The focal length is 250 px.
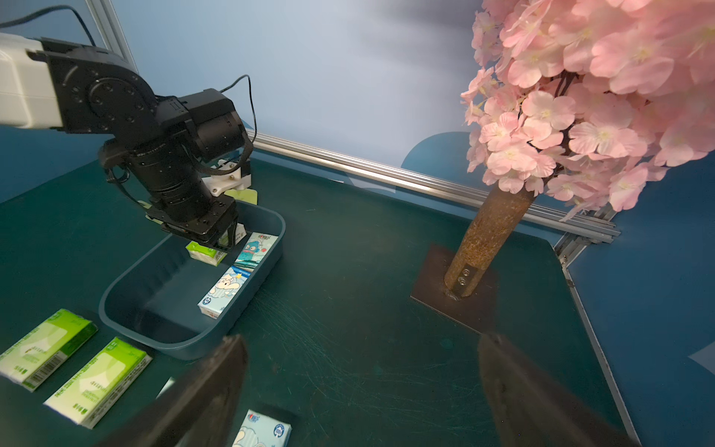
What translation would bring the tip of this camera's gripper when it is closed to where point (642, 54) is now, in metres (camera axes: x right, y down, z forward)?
(0.163, -0.134, 0.048)

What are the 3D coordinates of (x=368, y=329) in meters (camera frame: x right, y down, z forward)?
(0.017, 0.177, 0.403)

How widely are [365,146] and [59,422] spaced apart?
626 mm

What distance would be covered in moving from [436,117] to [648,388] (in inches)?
20.54

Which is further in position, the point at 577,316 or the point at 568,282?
the point at 568,282

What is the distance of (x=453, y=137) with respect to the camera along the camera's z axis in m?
0.568

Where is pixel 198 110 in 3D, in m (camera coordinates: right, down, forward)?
(-0.185, -0.109, 0.291)

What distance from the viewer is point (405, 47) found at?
1.627 ft

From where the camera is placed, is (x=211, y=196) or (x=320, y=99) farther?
(x=320, y=99)

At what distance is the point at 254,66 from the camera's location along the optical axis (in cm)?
59.6

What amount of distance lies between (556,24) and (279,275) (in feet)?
1.508

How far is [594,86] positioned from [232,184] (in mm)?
444

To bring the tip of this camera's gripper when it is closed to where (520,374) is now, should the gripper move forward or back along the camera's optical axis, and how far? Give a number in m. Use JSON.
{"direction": "back", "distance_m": 0.020}

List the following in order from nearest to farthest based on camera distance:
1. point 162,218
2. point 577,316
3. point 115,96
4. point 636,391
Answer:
point 115,96 → point 162,218 → point 636,391 → point 577,316

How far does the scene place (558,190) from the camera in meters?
0.265

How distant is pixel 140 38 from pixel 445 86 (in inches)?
29.89

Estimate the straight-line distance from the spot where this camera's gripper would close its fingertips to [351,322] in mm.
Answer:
334

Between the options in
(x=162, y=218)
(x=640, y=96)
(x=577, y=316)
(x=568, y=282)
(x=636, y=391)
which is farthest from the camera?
(x=568, y=282)

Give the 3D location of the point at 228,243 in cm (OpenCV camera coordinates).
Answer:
(-20.9, 4.8, 40.7)

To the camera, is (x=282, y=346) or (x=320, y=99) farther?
(x=320, y=99)

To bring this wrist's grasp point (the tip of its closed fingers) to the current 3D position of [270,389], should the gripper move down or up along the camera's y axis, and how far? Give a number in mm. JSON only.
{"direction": "down", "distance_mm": 168}

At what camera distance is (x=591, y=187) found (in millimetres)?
238

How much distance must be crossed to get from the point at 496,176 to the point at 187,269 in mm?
497

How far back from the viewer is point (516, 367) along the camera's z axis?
0.077m

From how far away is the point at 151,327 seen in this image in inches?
14.33

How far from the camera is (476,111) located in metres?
0.306

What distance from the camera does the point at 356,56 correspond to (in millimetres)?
528
